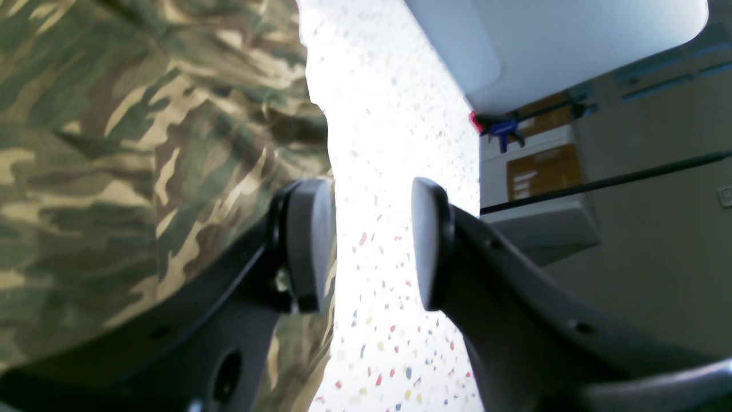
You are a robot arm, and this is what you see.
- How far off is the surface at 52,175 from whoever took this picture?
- 17.7 centimetres
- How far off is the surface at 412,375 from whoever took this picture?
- 37.3 centimetres
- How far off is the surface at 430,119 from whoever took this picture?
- 57.5 centimetres
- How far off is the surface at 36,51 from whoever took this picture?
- 18.0 centimetres
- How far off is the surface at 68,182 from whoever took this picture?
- 18.1 centimetres
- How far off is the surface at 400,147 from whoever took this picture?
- 47.5 centimetres
